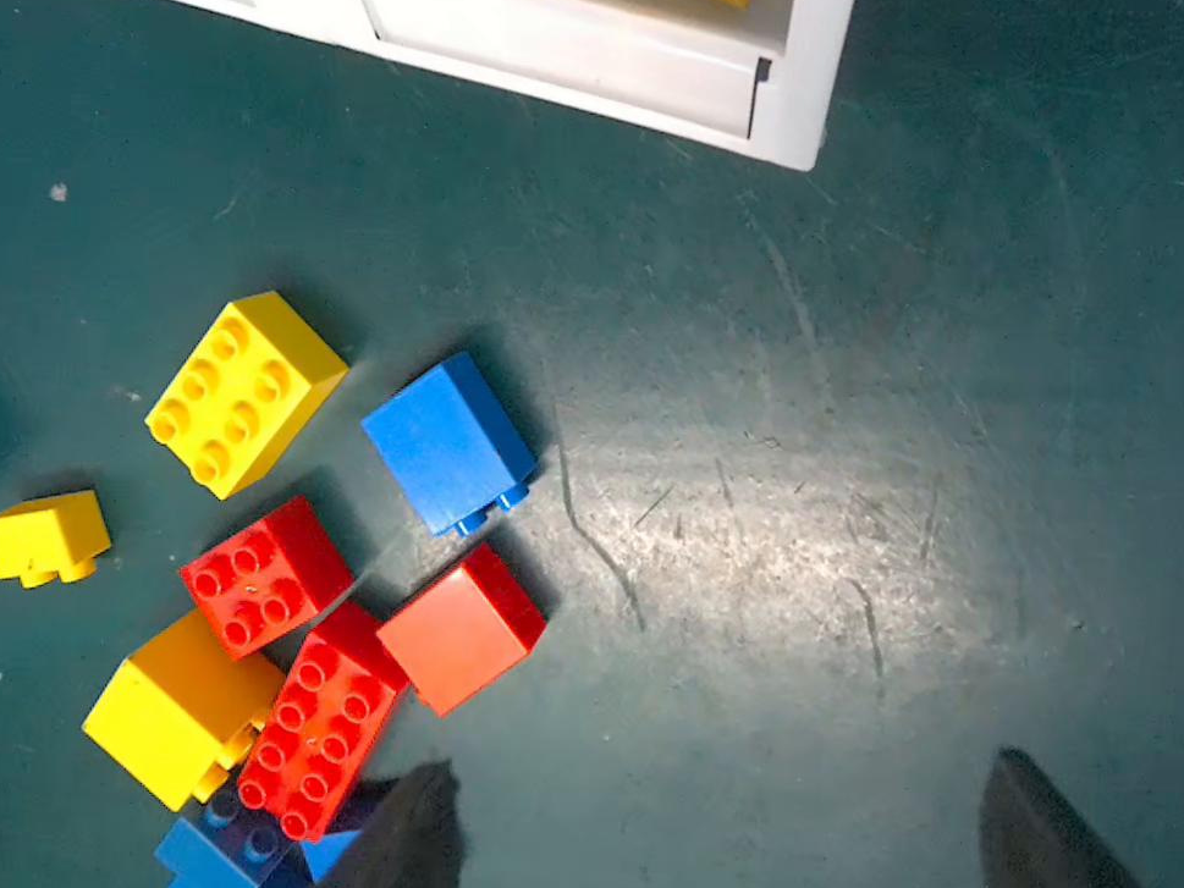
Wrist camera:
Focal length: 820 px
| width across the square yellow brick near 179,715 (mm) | 44 |
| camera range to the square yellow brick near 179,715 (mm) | 244 |
